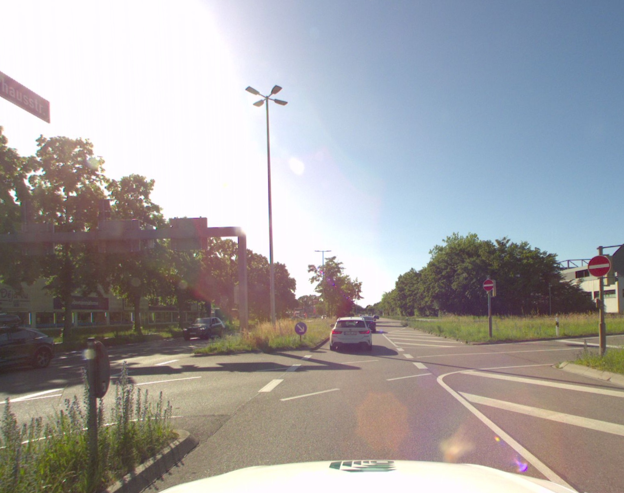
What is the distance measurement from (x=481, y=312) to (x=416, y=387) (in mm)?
58767

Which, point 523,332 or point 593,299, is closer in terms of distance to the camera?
point 523,332

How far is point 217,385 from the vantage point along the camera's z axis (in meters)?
8.56

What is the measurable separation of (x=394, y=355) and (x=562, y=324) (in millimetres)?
15072

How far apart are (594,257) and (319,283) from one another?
5386 centimetres

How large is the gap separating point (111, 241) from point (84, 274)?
12.5 m

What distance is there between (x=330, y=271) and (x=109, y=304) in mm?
30181

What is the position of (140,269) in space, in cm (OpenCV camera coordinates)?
(-1498, 227, 3730)

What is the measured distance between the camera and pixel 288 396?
23.3 ft

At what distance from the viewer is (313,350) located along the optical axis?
1661 cm

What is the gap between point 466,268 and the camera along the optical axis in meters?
59.3

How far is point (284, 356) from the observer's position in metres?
14.6

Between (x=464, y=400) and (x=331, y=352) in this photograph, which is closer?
(x=464, y=400)

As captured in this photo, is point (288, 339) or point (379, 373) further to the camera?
point (288, 339)

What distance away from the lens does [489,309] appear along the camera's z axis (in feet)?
194

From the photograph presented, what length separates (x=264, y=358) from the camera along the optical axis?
45.9ft

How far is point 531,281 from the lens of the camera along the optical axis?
51620mm

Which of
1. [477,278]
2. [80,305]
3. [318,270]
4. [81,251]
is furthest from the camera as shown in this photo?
[318,270]

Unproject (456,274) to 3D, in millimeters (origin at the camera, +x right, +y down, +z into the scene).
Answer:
(25086, 4654, 65863)

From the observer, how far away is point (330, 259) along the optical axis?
6206cm

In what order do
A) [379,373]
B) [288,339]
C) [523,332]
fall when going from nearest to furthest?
1. [379,373]
2. [288,339]
3. [523,332]

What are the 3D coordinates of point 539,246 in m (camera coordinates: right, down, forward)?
(33.69, -0.08, 55.69)

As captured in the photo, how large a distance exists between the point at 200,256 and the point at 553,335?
45.6 metres
